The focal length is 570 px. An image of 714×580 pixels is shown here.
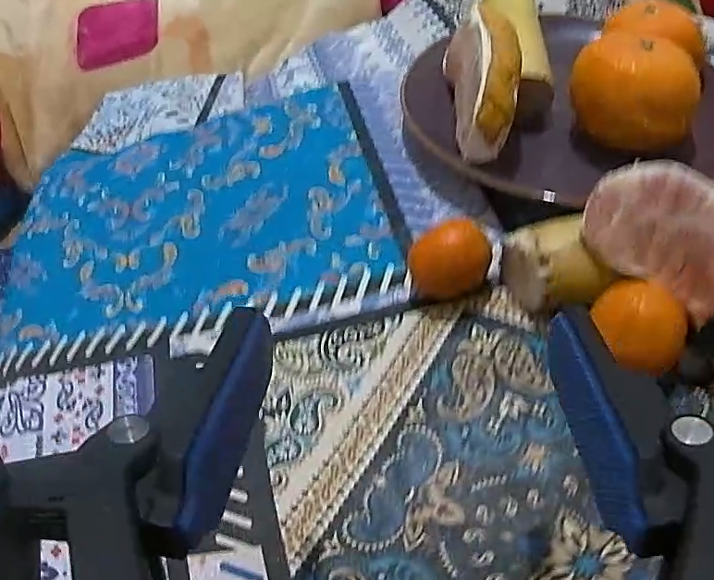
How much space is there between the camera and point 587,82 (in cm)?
23.5

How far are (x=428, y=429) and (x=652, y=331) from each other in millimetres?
82

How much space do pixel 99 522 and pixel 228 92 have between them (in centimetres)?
43.2

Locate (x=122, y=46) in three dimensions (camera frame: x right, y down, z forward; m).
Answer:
(-0.230, -0.219, 0.475)

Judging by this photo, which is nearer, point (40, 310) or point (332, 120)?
point (40, 310)

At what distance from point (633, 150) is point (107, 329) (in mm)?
253

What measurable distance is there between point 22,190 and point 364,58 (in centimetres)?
39.6

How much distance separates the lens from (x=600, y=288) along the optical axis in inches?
7.53

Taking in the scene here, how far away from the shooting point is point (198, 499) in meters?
0.077

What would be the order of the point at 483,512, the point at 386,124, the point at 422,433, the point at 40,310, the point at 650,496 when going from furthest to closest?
the point at 386,124
the point at 40,310
the point at 422,433
the point at 483,512
the point at 650,496

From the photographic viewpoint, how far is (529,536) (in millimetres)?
162

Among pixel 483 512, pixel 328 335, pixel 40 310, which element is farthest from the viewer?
pixel 40 310

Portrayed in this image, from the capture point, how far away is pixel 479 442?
18.6 centimetres

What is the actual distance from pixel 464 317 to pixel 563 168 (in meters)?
0.094

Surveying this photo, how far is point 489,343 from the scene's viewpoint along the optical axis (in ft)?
0.690

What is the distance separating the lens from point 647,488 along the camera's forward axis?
7.1cm

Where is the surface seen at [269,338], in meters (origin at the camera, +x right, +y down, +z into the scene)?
(-0.018, 0.010, 0.119)

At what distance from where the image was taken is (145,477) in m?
0.078

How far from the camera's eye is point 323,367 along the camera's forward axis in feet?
0.702

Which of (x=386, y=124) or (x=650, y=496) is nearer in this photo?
(x=650, y=496)

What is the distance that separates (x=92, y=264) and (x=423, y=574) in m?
0.204

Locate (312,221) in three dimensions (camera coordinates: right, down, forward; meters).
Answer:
(-0.021, -0.031, 0.263)

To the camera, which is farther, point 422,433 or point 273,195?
point 273,195
